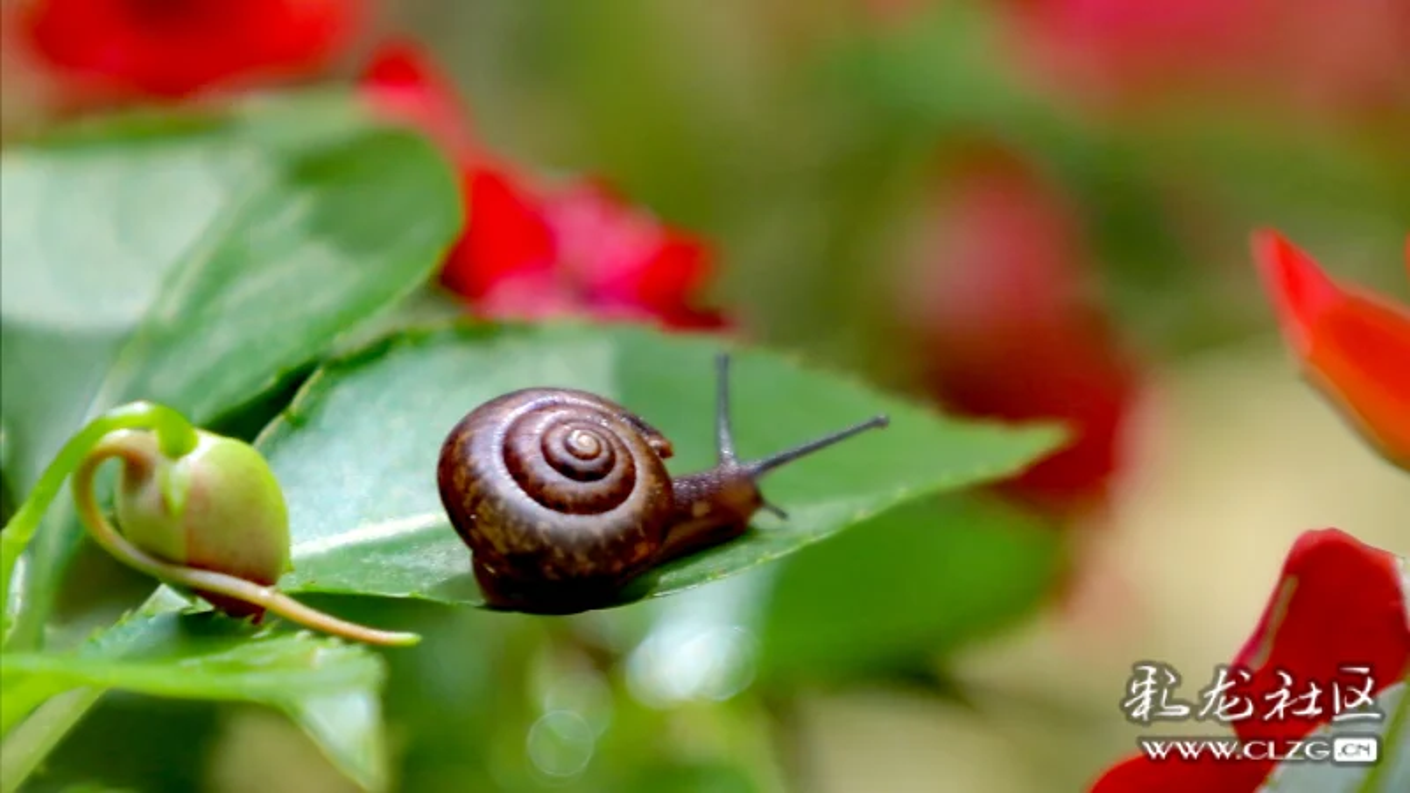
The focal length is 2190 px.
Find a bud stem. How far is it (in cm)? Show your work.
Location: (205, 577)
Edges: (74, 496), (413, 644)
Span in pixels = √((413 − 74)² + (644 − 496)²) = 370 px
Physical span ≈ 2.1 cm
Distance from the camera = focal length × physical span / span in pixels = 2190 × 2.1 / 370 = 12.4 cm
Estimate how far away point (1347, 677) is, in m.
0.129
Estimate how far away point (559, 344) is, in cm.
15.6
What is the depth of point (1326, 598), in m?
0.130
